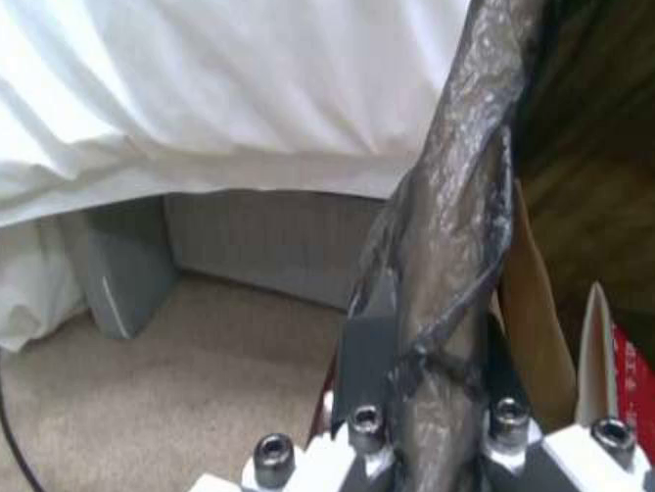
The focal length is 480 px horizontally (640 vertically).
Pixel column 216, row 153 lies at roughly 18.7 inches from the camera.
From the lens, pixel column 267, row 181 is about 19.7 inches away.
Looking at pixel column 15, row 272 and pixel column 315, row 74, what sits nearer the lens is pixel column 315, row 74.
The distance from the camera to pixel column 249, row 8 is 16.0 inches.
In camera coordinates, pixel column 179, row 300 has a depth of 28.8 inches.
